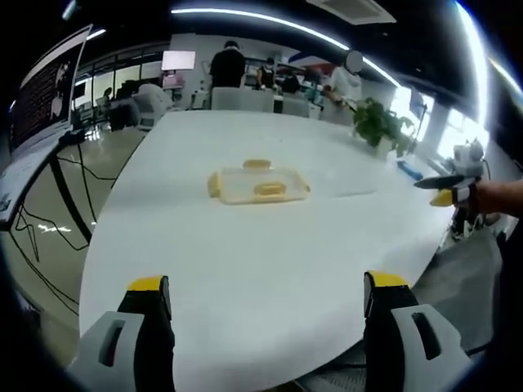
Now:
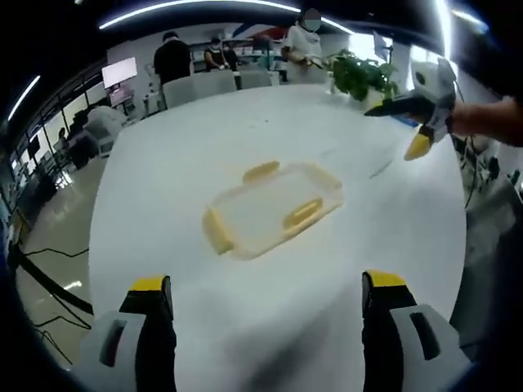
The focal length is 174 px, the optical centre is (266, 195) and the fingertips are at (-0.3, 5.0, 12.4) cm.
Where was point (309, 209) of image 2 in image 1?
[273, 188]
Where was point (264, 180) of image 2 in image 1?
[257, 170]
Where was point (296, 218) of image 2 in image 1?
[263, 190]
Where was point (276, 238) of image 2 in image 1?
[247, 198]
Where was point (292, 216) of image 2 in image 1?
[261, 188]
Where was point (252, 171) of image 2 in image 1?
[250, 161]
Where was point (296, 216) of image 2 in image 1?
[263, 188]
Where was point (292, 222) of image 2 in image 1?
[259, 191]
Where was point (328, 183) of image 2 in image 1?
[300, 186]
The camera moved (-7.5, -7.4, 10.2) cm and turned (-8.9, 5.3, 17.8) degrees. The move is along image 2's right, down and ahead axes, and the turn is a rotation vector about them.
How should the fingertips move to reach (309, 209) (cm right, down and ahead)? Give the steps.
Same point in image 1: (273, 188)
Lens distortion: small
With the camera's turn undone = (273, 188) rotated by (8.9, -5.3, -17.8) degrees = (250, 162)
Disparity in x = 250 - 309 = -59 px
Pixels from centre = 250 - 266 = -16 px
Depth = (focal length · move right - pixels from centre · move ahead) / disparity = (174 · (-7.5) - (-16) · 10.2) / (-59) = (-1305 - (-163.2)) / (-59) = -1141.8 / (-59) = 19.4 cm
Right of the camera = (x - centre x) · depth / focal length = (309 - 266) · 19.4 / 174 = 4.8 cm
Down from the camera = (y - centre y) · depth / focal length = (209 - 195) · 19.4 / 174 = 1.6 cm
Offset = (right, down, depth) - fingertips = (4.8, 1.6, 19.4) - (-0.3, 5.0, 12.4) = (5.1, -3.4, 7.0) cm
Is that point where the fingertips would close? no
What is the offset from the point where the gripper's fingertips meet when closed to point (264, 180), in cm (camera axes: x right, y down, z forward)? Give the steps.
Same point in image 1: (257, 170)
Lens distortion: small
With the camera's turn undone = (257, 170) rotated by (8.9, -5.3, -17.8) degrees = (229, 148)
Disparity in x = 229 - 264 = -35 px
Pixels from centre = 229 - 266 = -37 px
Depth = (focal length · move right - pixels from centre · move ahead) / disparity = (174 · (-7.5) - (-37) · 10.2) / (-35) = (-1305 - (-377.4)) / (-35) = -927.6 / (-35) = 26.5 cm
Right of the camera = (x - centre x) · depth / focal length = (264 - 266) · 26.5 / 174 = -0.3 cm
Down from the camera = (y - centre y) · depth / focal length = (180 - 195) · 26.5 / 174 = -2.3 cm
Offset = (right, down, depth) - fingertips = (-0.3, -2.3, 26.5) - (-0.3, 5.0, 12.4) = (0.0, -7.3, 14.1) cm
Is that point where the fingertips would close? no
